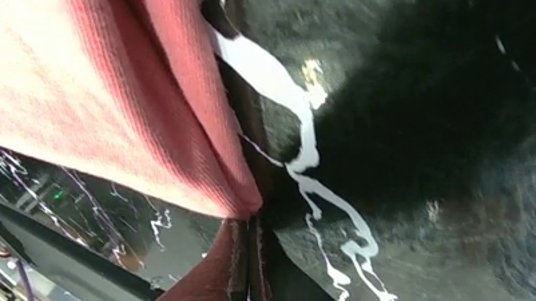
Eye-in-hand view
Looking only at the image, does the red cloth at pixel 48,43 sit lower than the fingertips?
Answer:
No.
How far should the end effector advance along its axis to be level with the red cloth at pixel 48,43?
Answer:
1.1 centimeters.
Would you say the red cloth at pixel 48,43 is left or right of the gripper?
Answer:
Left.
